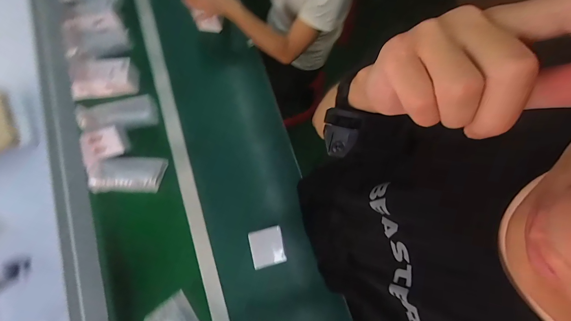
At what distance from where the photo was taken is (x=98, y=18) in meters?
0.83

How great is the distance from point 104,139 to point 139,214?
21.9cm

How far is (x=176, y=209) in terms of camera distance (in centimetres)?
75.8

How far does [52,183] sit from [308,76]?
0.97 m

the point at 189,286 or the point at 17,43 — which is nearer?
the point at 17,43

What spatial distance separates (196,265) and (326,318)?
37.3cm

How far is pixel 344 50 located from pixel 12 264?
3.424 ft

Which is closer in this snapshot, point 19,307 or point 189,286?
point 19,307

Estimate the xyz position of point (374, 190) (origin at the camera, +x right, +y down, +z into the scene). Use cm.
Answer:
(11.7, 3.9, 35.8)

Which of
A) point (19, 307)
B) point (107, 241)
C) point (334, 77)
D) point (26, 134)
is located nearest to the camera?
point (19, 307)

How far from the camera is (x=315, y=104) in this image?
4.152 ft

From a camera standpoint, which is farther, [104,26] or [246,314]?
[104,26]

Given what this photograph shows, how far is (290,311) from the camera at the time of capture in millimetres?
715

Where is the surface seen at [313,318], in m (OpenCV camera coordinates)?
(0.073, 0.414, 0.712)

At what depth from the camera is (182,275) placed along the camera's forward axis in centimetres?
71.1

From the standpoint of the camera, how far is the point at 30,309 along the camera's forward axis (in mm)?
264

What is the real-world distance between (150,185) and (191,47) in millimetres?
447

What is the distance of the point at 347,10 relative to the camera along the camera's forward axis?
0.91 meters

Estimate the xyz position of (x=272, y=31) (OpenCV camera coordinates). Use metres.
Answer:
(-0.039, -0.396, 0.832)

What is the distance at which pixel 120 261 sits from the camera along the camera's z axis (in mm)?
665

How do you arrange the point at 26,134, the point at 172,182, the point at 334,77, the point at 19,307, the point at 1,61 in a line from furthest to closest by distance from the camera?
the point at 334,77
the point at 172,182
the point at 1,61
the point at 26,134
the point at 19,307

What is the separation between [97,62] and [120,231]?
46.3 cm

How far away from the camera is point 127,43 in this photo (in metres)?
0.85
